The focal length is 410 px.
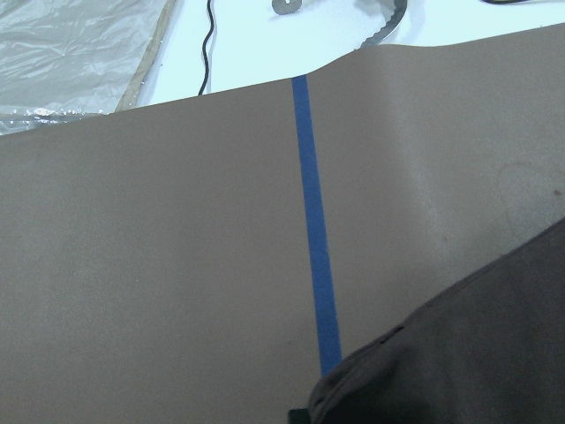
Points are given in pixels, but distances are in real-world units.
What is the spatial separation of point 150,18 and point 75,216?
365 millimetres

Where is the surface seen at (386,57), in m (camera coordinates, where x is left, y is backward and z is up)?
(-0.068, -0.268, 0.102)

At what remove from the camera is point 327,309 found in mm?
199

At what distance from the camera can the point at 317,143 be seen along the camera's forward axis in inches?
9.81

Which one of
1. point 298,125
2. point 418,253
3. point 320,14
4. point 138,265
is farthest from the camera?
point 320,14

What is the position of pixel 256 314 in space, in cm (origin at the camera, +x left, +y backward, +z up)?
(1.3, -20.5, -5.0)

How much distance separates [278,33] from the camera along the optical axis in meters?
0.466

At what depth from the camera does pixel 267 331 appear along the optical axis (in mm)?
200

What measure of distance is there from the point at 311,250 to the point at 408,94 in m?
0.118

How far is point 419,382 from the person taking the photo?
0.546ft

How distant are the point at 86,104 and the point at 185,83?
0.381 feet

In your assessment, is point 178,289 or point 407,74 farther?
point 407,74

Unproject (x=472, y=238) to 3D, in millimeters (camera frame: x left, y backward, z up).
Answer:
(-93, -201, -12)

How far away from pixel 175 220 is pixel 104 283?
0.172ft

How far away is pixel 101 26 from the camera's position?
0.536 m

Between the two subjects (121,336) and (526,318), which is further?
(121,336)

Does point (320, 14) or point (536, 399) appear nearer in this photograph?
point (536, 399)

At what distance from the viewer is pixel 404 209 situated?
0.216 m

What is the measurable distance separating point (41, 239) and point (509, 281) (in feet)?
0.859

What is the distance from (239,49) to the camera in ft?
1.530

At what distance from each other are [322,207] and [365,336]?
2.88 inches

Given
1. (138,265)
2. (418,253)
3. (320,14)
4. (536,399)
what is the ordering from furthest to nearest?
(320,14) → (138,265) → (418,253) → (536,399)

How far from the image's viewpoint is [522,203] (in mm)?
205
